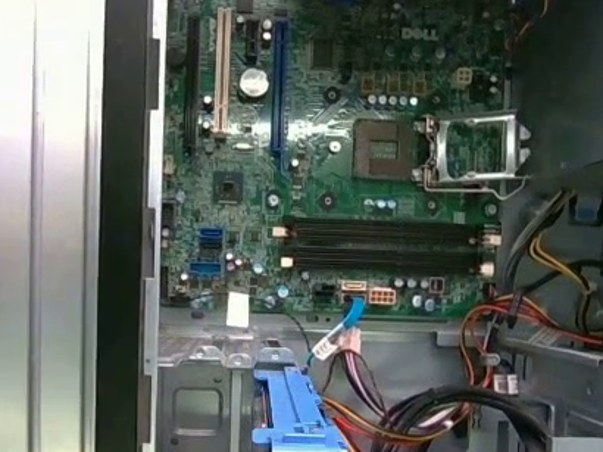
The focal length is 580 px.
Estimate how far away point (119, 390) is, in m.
0.26
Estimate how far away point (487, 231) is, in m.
0.40
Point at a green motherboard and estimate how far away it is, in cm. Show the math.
Location: (299, 93)
Opposite edges: (322, 312), (338, 4)
Size in pixels = sqrt((338 - 322)**2 + (312 - 4)**2) = 308 px
True size ~ 21.7 cm
Distance = focal length * true size / size in pixels = 580 * 21.7 / 308 = 40.9 cm
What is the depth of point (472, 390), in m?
0.36
